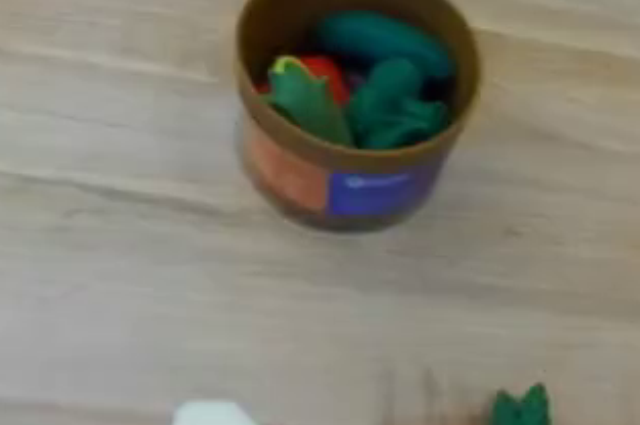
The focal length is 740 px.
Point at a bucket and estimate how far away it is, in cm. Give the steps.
Position in the image: (344, 189)
Edges: (240, 95), (475, 95)
Size in the image = 475 − 240 = 235 px
Real size ≈ 13.3 cm
Distance = focal length × real size ÷ size in the image = 740 × 13.3 ÷ 235 = 41.9 cm
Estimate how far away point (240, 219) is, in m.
0.465
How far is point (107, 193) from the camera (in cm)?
45.7
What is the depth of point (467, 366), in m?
0.451
